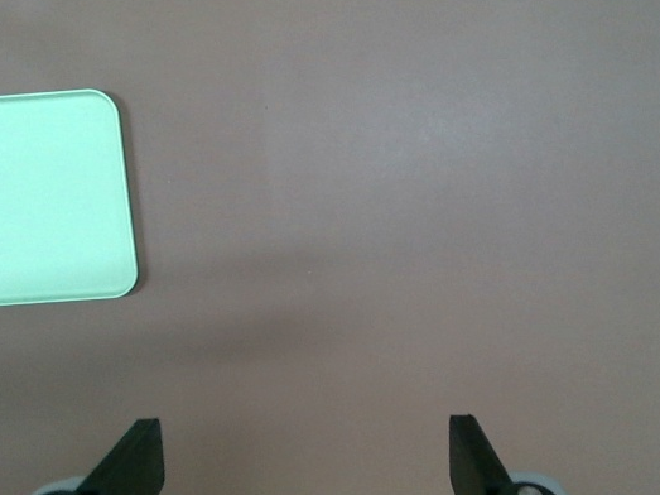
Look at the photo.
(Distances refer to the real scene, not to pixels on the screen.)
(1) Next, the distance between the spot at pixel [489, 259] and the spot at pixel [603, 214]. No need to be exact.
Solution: around 15 centimetres
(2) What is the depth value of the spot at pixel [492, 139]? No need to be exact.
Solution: around 60 centimetres
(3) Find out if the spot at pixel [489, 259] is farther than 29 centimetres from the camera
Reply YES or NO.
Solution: YES
